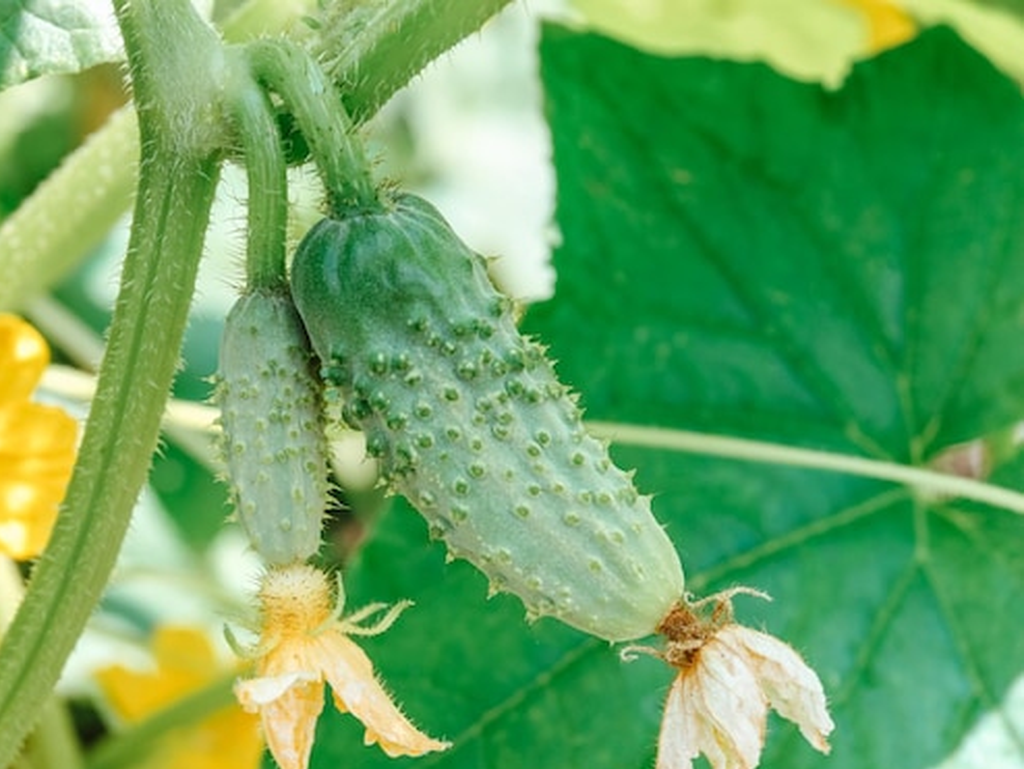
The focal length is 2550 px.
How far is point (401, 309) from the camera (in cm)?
30.8
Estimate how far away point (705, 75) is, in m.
0.427
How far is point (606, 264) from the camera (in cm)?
41.9
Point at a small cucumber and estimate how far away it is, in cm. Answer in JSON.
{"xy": [477, 423], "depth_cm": 30.3}
